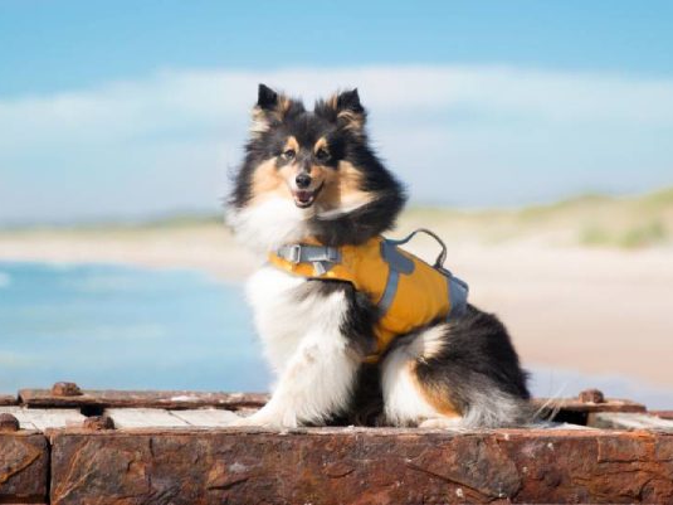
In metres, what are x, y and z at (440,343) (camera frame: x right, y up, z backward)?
(0.39, -0.33, -4.65)

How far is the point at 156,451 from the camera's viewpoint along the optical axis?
374 cm

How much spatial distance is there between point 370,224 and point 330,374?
0.57 m

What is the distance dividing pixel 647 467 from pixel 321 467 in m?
1.06

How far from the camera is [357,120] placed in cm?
477

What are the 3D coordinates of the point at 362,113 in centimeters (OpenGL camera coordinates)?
(10, 53, -479)

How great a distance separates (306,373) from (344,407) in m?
0.22

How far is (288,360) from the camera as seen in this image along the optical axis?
462 cm

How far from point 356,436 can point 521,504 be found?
0.57m

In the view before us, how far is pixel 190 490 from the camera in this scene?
376cm

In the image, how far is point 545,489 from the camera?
3.95 metres

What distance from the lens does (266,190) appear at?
4.74 metres

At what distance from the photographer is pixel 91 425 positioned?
12.5 feet

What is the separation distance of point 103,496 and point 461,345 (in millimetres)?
1540

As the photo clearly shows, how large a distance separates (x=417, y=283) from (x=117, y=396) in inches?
62.9

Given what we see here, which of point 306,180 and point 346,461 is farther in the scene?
point 306,180

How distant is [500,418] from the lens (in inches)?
182

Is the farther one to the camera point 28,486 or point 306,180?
point 306,180

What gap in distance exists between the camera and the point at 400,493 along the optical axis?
12.7ft

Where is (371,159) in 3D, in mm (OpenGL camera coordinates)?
(133, 352, -4768)
